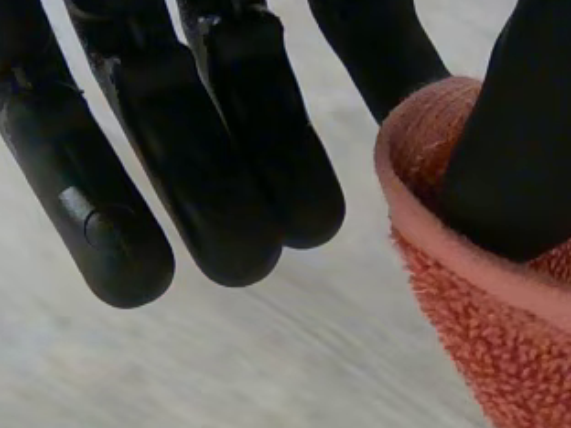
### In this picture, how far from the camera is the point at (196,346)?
65.9 centimeters.

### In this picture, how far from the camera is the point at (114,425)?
62.5 centimeters.

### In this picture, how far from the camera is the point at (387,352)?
67.7 centimeters.

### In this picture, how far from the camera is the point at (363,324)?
68.5 centimeters.

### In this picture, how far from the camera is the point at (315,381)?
65.9 centimeters.

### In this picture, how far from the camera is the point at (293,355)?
66.6 centimeters.

